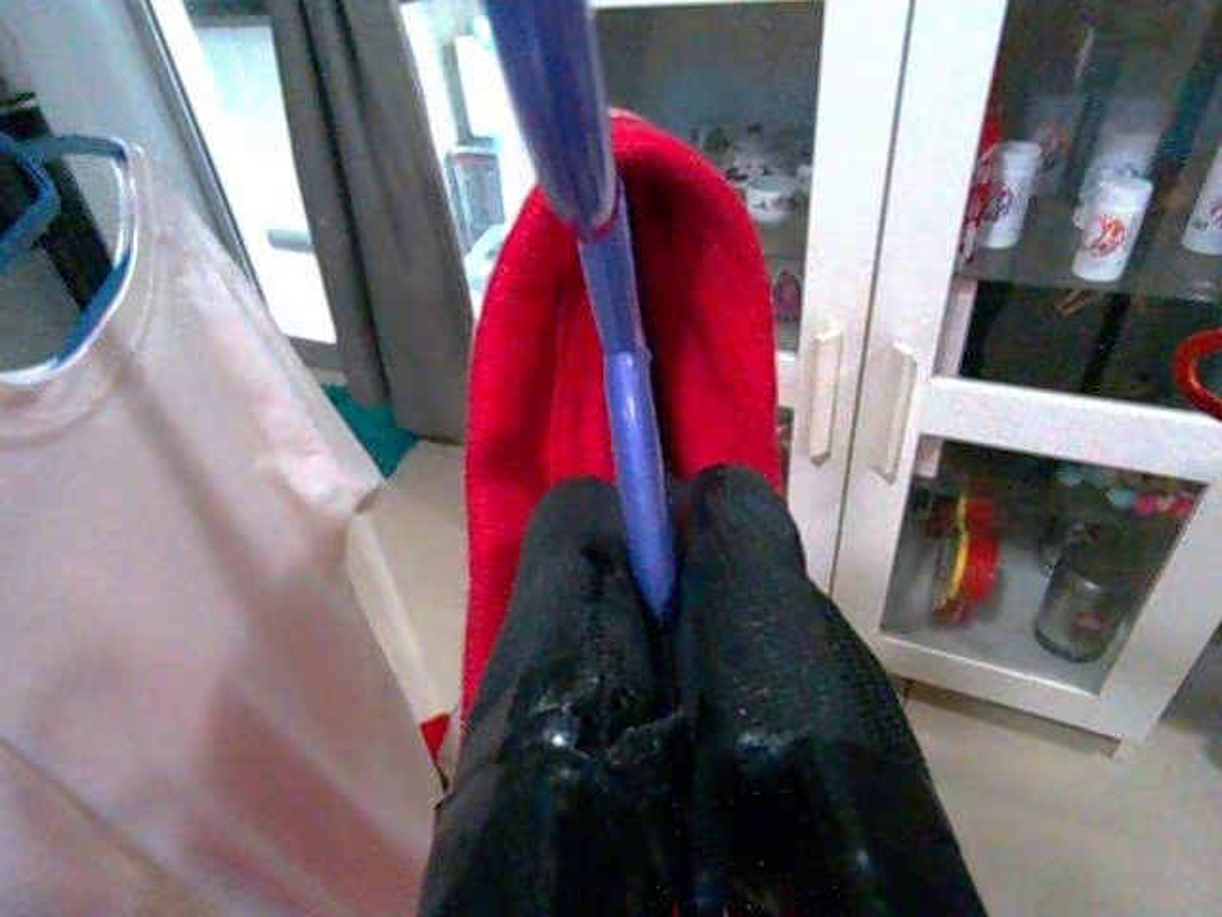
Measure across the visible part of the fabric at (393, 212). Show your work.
True size ≈ 20.8 cm
Edge pixels: (312, 232), (446, 200)
Apparent size = √((446 − 312)² + (232 − 200)²) = 138 px
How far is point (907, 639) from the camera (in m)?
0.880
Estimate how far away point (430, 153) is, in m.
1.113
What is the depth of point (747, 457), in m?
0.131
